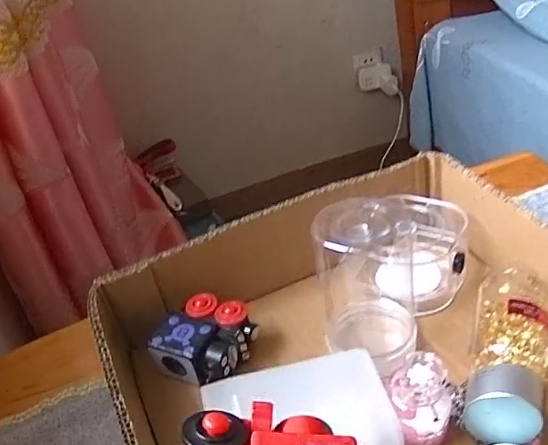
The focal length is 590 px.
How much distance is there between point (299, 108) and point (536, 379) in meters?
1.27

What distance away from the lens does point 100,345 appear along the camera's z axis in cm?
29.1

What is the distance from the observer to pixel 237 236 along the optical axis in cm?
37.0

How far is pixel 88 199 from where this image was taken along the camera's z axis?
0.75 metres

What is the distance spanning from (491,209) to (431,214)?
40 mm

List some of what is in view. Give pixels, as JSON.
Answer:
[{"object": "cardboard box", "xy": [120, 344]}]

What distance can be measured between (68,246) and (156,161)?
66.3 cm

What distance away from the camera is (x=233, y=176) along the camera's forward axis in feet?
4.86

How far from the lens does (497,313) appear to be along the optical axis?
0.28 meters

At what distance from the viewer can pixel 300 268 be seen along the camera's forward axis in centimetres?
39.8

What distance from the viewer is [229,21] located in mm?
1295

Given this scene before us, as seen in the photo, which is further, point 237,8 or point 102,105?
point 237,8

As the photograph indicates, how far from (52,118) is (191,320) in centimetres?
44.3

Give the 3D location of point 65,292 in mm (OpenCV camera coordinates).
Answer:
(-261, 82, 700)

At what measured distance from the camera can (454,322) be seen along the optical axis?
0.34 metres

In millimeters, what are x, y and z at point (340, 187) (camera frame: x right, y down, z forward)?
(43, -23, 385)

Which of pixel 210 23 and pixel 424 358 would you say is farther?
pixel 210 23

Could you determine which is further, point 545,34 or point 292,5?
point 292,5
